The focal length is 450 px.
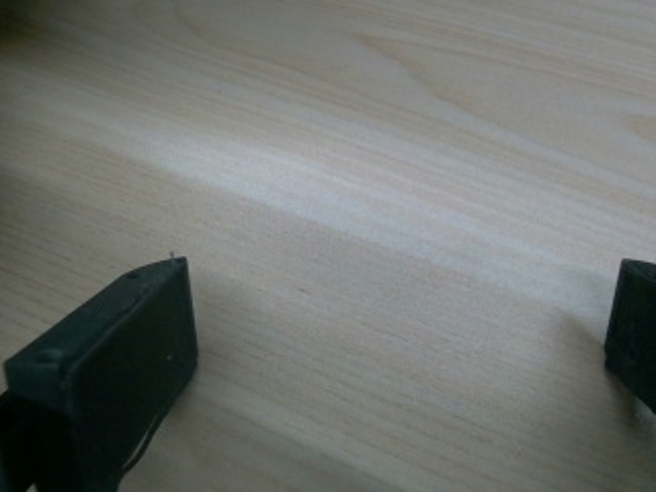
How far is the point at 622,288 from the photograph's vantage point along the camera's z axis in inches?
3.07

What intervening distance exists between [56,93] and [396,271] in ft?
0.392

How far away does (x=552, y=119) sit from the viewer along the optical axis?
0.412 ft

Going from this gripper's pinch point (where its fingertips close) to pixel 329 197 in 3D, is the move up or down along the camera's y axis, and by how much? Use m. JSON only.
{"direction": "up", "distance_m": 0.019}

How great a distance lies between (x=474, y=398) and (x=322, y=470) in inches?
1.36

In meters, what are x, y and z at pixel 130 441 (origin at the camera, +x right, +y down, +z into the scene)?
(-0.027, 0.027, 0.064)

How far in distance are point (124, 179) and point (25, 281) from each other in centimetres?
3.5

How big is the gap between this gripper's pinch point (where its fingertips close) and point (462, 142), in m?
0.044

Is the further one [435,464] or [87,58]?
[87,58]

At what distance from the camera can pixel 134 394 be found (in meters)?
0.065

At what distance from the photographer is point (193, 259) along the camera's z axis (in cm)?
11.3

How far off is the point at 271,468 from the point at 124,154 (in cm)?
9.3

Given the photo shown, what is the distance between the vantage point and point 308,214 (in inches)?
4.60

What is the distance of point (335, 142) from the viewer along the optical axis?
127mm

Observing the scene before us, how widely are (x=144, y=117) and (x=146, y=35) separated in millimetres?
38

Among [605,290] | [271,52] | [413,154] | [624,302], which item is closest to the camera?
[624,302]

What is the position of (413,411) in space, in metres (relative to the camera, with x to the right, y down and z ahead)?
(0.018, 0.035, 0.093)

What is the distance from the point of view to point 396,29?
148mm

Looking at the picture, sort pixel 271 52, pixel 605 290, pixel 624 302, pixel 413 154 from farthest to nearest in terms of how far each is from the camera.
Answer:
1. pixel 271 52
2. pixel 413 154
3. pixel 605 290
4. pixel 624 302

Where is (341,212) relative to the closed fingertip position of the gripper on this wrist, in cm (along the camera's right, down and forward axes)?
(-1.3, -1.5, 0.5)

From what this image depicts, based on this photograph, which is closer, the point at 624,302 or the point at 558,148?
the point at 624,302

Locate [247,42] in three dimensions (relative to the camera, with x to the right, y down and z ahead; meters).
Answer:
(-0.026, -0.068, 0.149)

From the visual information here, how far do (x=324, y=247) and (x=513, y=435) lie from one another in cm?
6.0

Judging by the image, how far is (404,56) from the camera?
0.464ft

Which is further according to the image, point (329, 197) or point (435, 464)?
point (329, 197)

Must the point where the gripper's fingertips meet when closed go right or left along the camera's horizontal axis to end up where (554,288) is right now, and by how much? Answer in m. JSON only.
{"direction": "right", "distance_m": 0.037}

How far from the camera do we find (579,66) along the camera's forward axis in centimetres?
13.5
